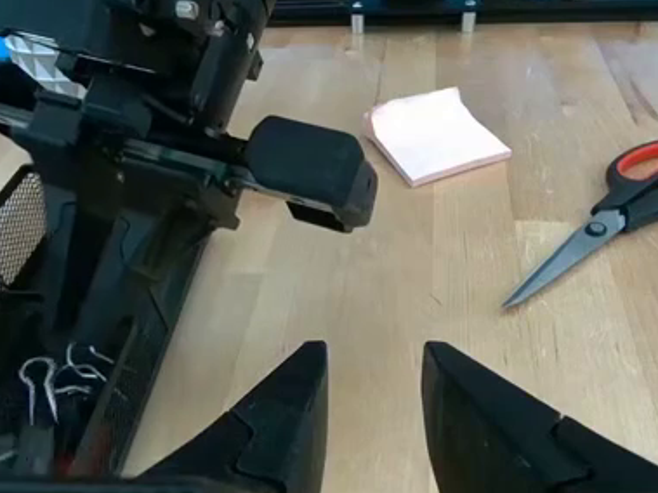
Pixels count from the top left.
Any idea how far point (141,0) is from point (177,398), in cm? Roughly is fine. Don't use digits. Seventeen centimetres
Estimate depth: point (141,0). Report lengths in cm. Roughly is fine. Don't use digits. Seventeen centimetres
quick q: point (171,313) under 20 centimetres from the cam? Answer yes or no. No
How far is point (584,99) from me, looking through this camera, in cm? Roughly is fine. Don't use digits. Forty-four centimetres
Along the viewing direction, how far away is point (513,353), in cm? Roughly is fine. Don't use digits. Twenty-seven centimetres
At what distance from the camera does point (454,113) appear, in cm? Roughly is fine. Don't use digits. Forty-one centimetres
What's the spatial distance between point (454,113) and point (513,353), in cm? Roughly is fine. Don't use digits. Twenty-one centimetres
